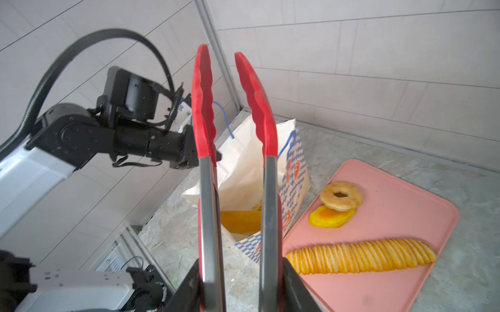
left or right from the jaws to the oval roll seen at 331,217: Right.
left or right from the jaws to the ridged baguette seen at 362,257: Right.
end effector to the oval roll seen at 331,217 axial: 29.6 centimeters.
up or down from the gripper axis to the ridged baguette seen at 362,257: Down.
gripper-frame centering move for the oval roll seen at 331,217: Right 23.3 centimeters; down 23.2 centimeters.
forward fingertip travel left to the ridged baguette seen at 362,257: 21.7 centimeters.
